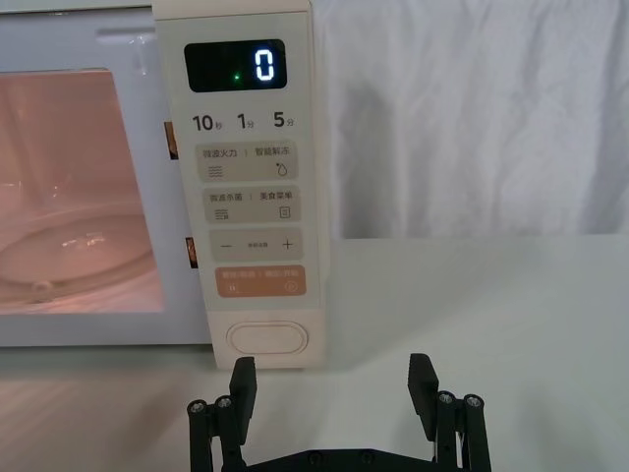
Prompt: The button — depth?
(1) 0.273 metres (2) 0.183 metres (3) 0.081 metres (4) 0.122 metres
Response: 1

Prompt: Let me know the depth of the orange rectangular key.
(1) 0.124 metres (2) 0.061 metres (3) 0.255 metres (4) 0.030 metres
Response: 3

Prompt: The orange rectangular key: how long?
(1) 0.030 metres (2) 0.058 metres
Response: 2

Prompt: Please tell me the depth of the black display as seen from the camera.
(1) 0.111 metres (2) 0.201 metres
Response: 2

